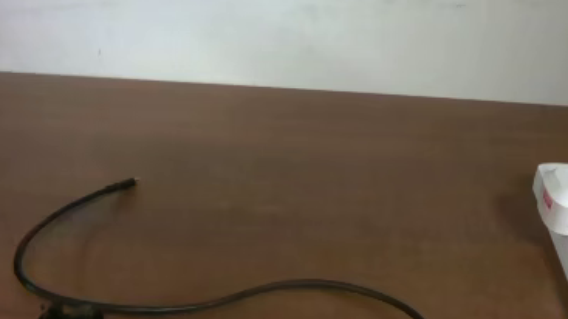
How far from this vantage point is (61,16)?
2.126 feet

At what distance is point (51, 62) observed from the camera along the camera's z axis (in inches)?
26.93

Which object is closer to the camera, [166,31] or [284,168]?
[284,168]

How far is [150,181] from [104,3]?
0.283m

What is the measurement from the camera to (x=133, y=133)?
0.538 meters

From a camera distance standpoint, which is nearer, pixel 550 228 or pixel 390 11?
pixel 550 228

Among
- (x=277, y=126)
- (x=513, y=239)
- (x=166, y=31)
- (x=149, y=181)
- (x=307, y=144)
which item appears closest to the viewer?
(x=513, y=239)

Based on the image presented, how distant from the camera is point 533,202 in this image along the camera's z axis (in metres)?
0.410

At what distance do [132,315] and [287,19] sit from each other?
387 mm

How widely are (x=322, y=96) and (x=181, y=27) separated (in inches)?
7.45

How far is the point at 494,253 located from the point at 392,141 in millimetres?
182

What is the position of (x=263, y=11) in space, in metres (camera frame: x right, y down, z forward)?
(-0.022, -0.174, 0.597)

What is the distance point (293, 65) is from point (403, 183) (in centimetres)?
24.6

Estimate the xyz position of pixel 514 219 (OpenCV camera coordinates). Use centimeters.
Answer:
(18.9, 4.9, 39.2)

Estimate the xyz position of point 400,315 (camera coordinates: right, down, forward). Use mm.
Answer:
(74, 99, 314)

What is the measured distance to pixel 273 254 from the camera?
14.55 inches

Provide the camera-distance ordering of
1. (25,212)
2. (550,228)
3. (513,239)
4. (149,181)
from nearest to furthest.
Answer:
(550,228) → (513,239) → (25,212) → (149,181)

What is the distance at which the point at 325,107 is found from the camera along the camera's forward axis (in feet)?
1.925

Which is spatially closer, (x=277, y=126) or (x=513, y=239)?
(x=513, y=239)

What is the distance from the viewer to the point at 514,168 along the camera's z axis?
0.459 m

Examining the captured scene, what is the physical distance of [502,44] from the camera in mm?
562

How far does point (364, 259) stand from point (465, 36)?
1.100 ft

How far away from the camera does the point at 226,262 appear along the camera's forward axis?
0.366m
